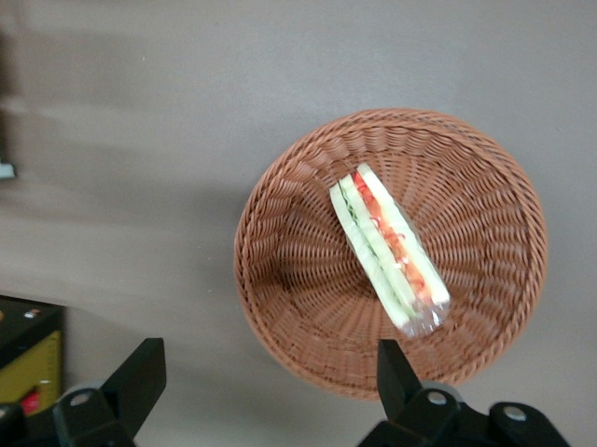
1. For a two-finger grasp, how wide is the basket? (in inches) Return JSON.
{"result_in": 11.4}
